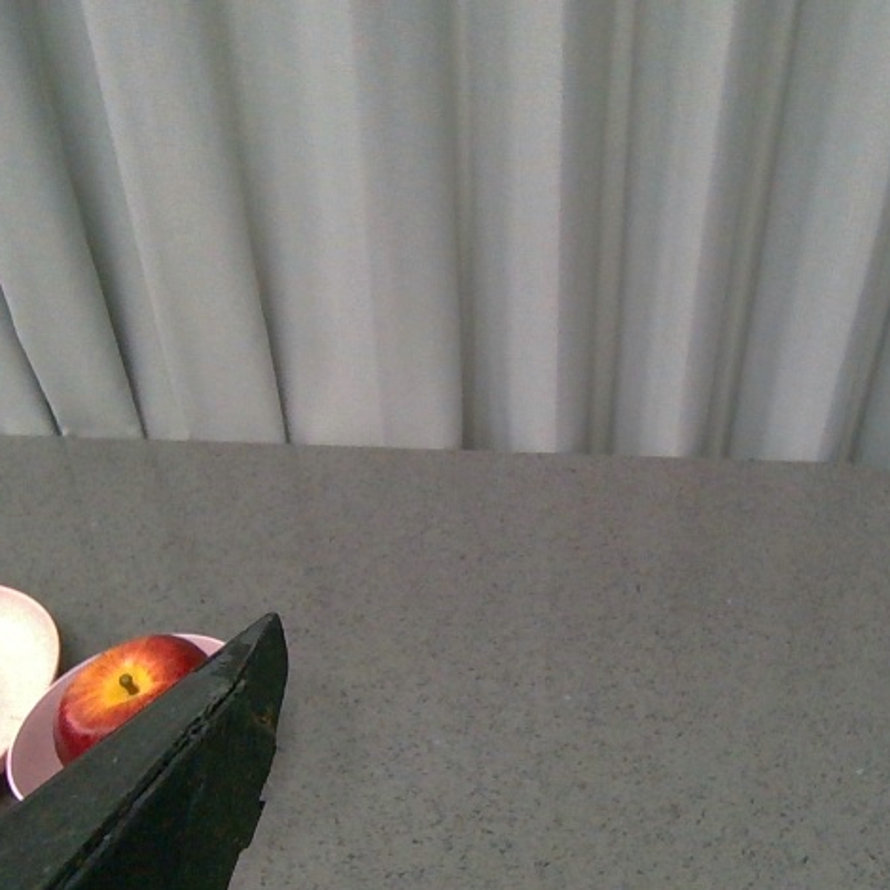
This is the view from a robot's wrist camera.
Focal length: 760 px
[request] Is the apple located at (x=124, y=690) higher or lower than the gripper's aim point in the wrist camera, and by what distance (centimeters)? Return JSON. Count down as positive.
[reply] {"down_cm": 21.6}
[request] To reach the bowl located at (x=35, y=758), how far do I go left or right, up or down, forward or back (centimeters)? Return JSON. Use signs: + is right and down and forward.
[reply] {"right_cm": -26.3, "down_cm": 26.0, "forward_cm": 18.4}
[request] Is the apple located at (x=124, y=690) left or right of the robot hand? Return JSON.
[reply] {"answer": "left"}
[request] would 8 cm of forward travel leave the gripper short of the apple located at (x=124, y=690)
Return JSON.
[reply] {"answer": true}
